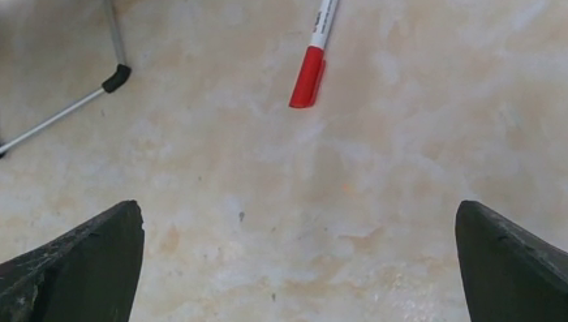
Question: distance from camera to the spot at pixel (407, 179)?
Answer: 33 centimetres

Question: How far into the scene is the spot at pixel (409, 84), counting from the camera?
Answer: 34 centimetres

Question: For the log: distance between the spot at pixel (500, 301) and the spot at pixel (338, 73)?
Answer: 26 centimetres

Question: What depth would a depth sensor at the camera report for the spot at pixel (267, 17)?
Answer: 40 centimetres

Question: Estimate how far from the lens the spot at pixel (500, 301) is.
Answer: 11 centimetres

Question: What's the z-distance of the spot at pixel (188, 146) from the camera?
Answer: 40 centimetres

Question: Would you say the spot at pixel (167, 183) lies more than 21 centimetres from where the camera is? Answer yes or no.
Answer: yes

